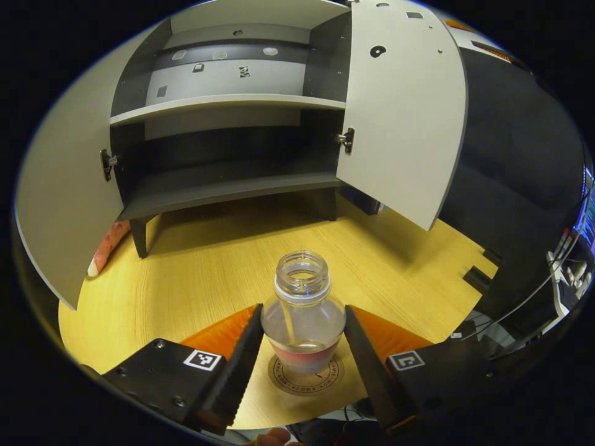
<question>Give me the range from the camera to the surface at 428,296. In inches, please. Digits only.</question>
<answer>9.8</answer>
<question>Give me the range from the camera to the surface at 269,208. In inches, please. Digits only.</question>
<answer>19.0</answer>
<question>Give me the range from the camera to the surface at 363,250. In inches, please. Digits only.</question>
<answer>13.8</answer>
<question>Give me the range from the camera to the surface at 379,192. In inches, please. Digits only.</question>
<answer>11.3</answer>
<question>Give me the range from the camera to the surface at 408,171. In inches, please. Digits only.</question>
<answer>9.0</answer>
